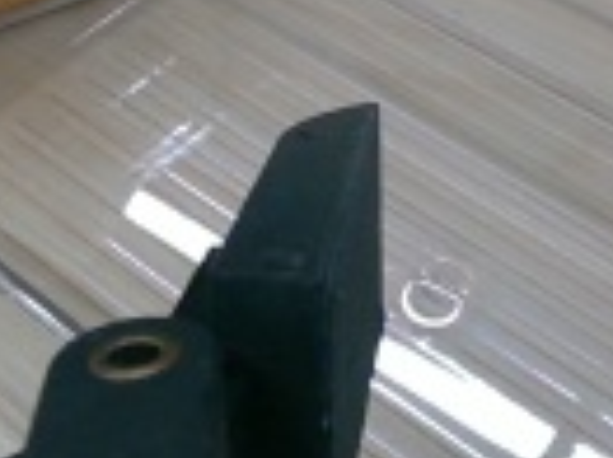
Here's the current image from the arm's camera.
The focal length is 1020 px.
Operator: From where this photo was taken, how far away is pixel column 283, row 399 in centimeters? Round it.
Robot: 8
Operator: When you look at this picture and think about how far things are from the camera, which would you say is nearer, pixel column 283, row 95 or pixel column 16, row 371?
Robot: pixel column 16, row 371
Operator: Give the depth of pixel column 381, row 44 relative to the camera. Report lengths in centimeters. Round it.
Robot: 29
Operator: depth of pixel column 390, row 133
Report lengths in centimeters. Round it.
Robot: 27
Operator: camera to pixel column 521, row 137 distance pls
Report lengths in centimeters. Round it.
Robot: 26
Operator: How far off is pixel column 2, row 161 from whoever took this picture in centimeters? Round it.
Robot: 27
